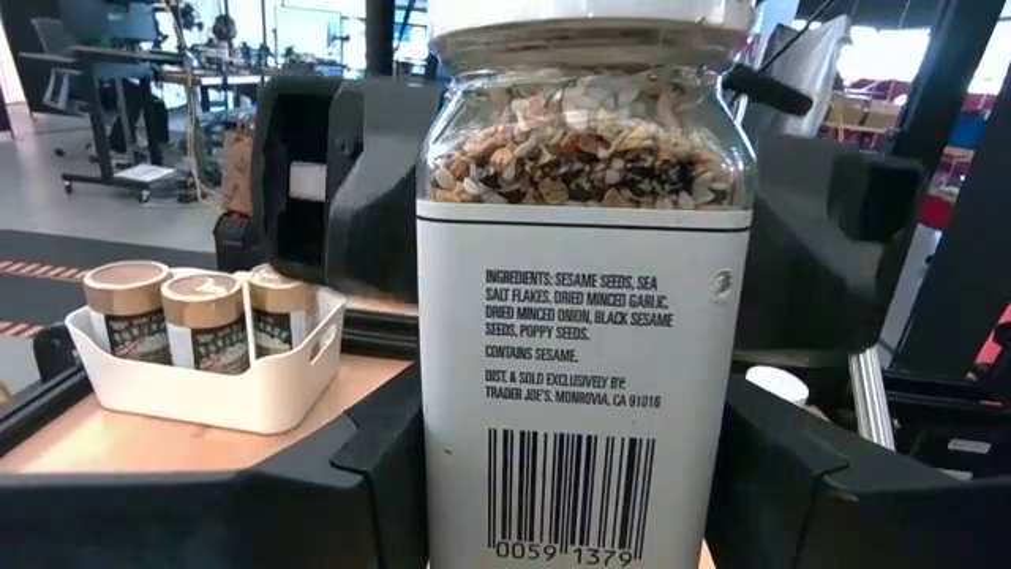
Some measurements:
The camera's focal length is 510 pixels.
1. Bucketing x into two bins where bin 0 is the right half, which does the part of the white tray seen at 258,402 fall in, column 1 or column 0?
A: column 0
B: column 1
B: column 1
2. A card covers exactly one half of the image, right or left. Which half must it be if the white-lidded spice jar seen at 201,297 is hidden?
A: left
B: right
A: left
